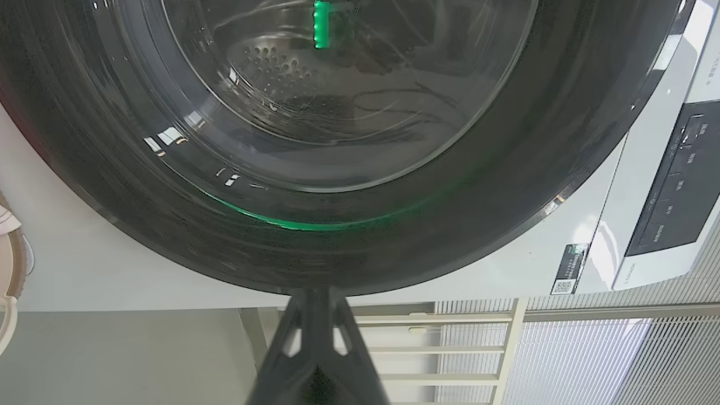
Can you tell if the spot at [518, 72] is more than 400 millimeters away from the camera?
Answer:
No.
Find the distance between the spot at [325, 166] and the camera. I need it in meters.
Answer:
0.371 meters.
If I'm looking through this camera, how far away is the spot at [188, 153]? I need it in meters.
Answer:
0.338 meters.
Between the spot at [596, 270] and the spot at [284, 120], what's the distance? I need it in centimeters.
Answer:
33.7 centimeters.
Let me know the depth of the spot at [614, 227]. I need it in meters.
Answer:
0.415 meters.
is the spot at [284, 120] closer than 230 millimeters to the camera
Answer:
No.
